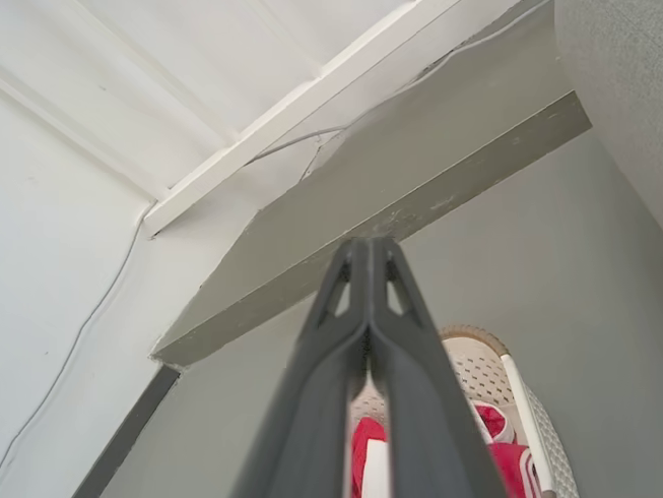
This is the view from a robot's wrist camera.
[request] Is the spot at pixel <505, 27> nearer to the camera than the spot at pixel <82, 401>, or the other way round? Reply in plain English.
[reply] The closer one is the spot at pixel <505, 27>.
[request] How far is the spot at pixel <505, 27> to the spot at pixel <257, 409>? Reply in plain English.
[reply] That's roughly 76.3 centimetres.
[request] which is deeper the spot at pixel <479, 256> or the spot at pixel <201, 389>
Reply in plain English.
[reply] It's the spot at pixel <201, 389>.
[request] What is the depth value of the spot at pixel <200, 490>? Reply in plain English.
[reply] Maybe 81.4 centimetres.
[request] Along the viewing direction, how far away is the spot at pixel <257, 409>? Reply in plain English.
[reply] It's roughly 83.1 centimetres from the lens.
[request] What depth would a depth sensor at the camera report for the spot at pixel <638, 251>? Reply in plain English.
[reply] I'd say 53.2 centimetres.
